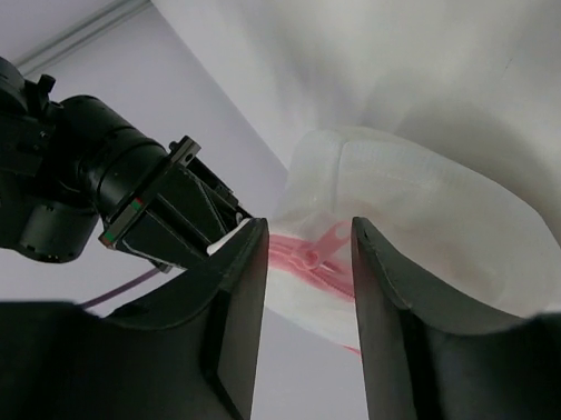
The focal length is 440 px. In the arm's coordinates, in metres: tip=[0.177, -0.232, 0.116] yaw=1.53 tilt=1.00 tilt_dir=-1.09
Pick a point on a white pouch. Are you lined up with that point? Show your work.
White pouch: at (474, 235)
Spot straight below the gripper: (521, 71)
Gap right in the picture ≈ 0.041 m (as if seen from straight overhead; perspective puts the point's pixel left of the landing spot)
Gap up in the picture ≈ -0.047 m
Picture right, in the arm's axes = (cos(yaw), sin(yaw)) = (cos(1.53), sin(1.53)) = (0.041, 0.999)
Picture up, in the arm's axes = (-sin(yaw), cos(yaw)) = (-0.999, 0.041)
Move = gap right · picture right + gap up · picture up = 0.041 · (0.041, 0.999) + (-0.047) · (-0.999, 0.041) = (0.049, 0.039) m
Goal = tip + move = (0.177, -0.232) + (0.049, 0.039) = (0.226, -0.193) m
Length of the move = √(0.049² + 0.039²) = 0.063 m
Lined up (within 0.02 m)? 0.063 ≥ 0.02, so no
